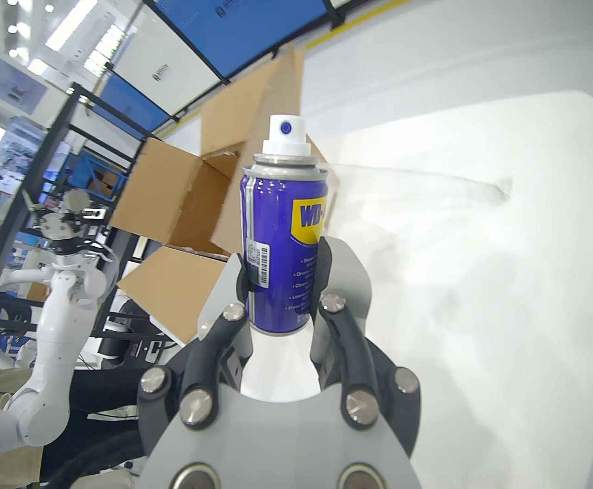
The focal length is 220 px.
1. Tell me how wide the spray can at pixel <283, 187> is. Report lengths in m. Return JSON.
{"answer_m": 0.039}
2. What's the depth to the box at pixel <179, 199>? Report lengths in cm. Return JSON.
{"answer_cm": 51.7}
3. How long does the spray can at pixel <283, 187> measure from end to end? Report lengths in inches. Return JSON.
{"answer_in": 4.2}
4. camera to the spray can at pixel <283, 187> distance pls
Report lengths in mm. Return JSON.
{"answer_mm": 93}
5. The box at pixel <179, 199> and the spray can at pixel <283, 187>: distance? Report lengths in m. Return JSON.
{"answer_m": 0.502}
